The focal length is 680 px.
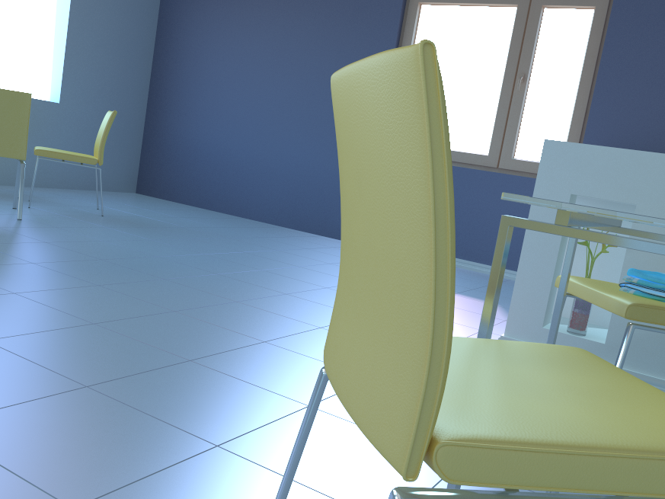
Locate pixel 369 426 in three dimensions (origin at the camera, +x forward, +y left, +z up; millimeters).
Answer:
(653, -36, -171)

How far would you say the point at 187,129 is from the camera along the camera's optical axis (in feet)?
20.1

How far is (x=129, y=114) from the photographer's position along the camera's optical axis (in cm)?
622

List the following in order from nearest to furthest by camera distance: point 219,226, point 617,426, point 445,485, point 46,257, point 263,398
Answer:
point 617,426
point 445,485
point 263,398
point 46,257
point 219,226

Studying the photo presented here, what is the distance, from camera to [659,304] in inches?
66.1

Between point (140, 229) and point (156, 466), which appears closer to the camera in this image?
point (156, 466)

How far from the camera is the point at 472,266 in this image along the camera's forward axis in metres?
4.86

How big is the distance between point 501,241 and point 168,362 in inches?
40.8

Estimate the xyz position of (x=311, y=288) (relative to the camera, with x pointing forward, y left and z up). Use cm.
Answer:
(318, 10, -18)

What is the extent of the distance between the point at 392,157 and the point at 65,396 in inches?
44.6

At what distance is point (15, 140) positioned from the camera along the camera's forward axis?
12.0 ft

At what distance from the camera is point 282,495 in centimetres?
94

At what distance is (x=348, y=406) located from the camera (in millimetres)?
712

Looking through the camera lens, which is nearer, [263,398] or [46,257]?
[263,398]

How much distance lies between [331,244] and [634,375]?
294cm

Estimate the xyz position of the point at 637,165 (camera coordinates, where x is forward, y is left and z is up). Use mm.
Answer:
(2315, -1029, 283)

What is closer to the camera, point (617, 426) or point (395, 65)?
point (395, 65)

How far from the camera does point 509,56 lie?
474 centimetres

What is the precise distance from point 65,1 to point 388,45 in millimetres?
2681

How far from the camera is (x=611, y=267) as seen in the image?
8.85ft

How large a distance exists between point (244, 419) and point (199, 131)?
4901mm

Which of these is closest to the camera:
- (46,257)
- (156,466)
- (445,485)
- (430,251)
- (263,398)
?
(430,251)

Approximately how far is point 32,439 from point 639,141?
4095mm
